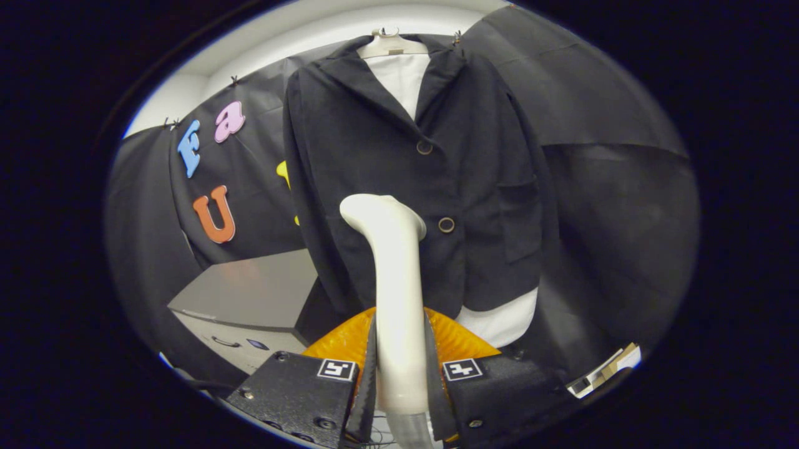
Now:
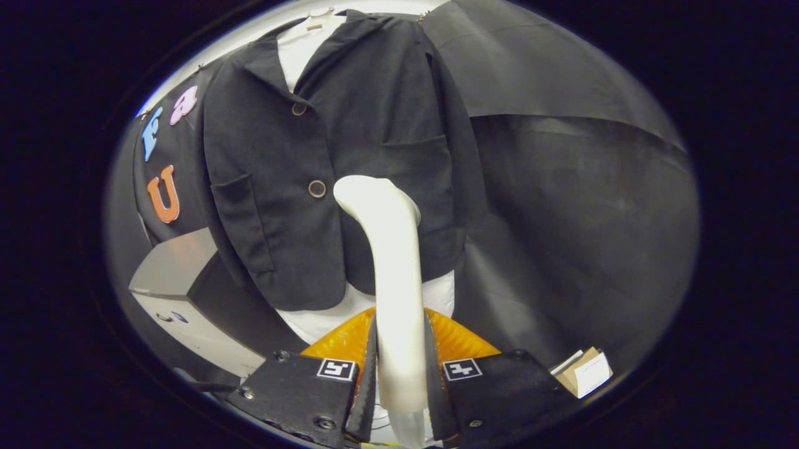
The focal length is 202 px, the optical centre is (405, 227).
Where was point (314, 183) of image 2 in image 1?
[444, 220]
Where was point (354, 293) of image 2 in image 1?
[463, 312]
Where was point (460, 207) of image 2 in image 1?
[543, 233]
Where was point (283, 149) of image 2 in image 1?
[414, 186]
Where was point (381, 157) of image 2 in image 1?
[497, 197]
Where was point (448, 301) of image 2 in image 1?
[529, 313]
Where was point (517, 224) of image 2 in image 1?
[574, 242]
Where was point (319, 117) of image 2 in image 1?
[446, 158]
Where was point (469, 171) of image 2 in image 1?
[550, 203]
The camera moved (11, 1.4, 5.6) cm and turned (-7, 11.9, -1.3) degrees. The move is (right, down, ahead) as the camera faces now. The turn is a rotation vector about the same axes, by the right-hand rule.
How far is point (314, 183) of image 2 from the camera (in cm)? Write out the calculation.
Match in image 1: (444, 220)
Lens distortion: too large to triangulate
Depth by eye ≈ 22.2 cm
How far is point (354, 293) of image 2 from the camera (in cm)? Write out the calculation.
Match in image 1: (463, 312)
Lens distortion: too large to triangulate
Depth by eye ≈ 29.5 cm
